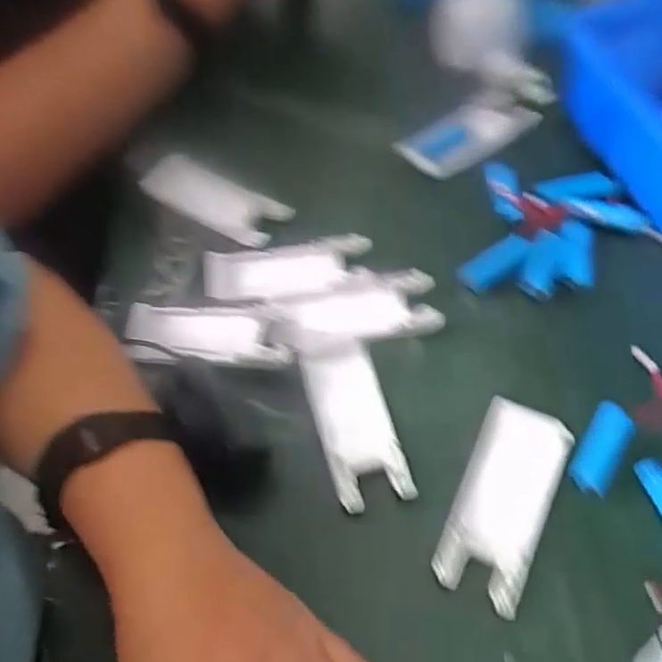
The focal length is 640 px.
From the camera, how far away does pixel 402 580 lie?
12.89 inches

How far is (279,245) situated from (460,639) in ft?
0.873

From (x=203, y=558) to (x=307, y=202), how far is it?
315 millimetres

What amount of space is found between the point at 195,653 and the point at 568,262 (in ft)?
1.039

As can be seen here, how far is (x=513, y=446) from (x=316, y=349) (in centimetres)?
13.1

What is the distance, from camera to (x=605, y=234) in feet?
1.415

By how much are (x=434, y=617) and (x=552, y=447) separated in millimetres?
110

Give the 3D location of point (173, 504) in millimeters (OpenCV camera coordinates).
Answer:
(-73, 81, 298)

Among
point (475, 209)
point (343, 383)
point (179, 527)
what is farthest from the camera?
point (475, 209)

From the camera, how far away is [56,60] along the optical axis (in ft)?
1.591

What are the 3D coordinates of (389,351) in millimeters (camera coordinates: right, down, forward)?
(39, 13, 423)

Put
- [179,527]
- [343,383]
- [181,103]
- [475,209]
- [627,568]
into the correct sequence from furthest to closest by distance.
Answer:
[181,103], [475,209], [343,383], [627,568], [179,527]

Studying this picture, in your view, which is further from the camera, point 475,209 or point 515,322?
point 475,209

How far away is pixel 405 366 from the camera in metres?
0.425

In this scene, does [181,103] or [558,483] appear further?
[181,103]

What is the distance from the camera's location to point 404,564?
1.081 feet

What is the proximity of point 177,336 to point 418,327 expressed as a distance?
15.2 cm

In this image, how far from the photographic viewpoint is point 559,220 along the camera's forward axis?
0.427 m

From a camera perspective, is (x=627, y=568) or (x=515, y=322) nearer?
(x=627, y=568)

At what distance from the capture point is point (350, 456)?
363 millimetres

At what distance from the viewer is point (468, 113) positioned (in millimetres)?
491

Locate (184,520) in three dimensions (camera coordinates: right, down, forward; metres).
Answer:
(-0.068, 0.088, 0.295)

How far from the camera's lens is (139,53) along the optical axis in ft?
1.637
